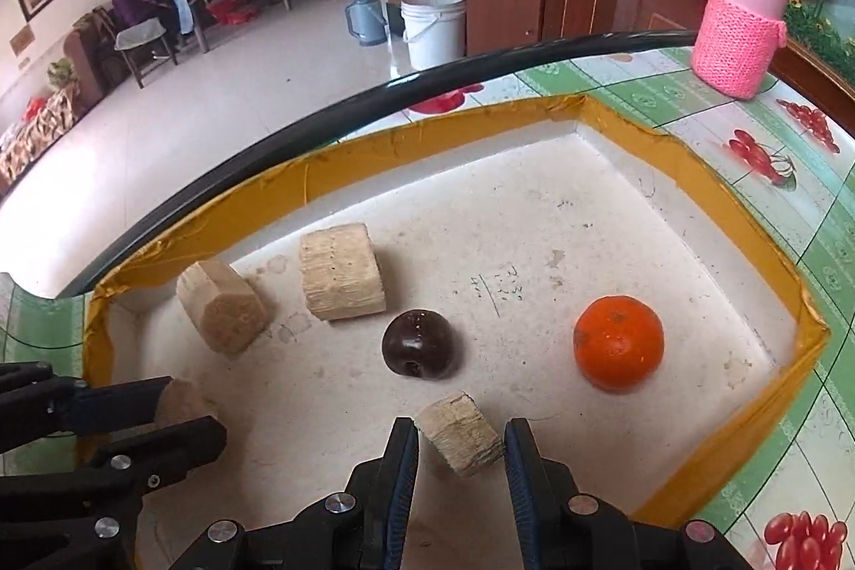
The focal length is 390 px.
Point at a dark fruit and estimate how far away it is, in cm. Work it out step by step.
Position in the image: (418, 344)
Edges: (383, 337), (454, 348)
Apparent span = √((454 - 383)² + (348 - 337)²) = 72 px
Actual span ≈ 2.6 cm
Distance = focal length · actual span / apparent span = 390 · 2.6 / 72 = 14.1 cm
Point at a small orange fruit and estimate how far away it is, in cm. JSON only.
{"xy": [617, 335], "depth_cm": 12.8}
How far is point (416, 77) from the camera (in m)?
0.236
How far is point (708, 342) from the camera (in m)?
0.153
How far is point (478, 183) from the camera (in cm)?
19.5
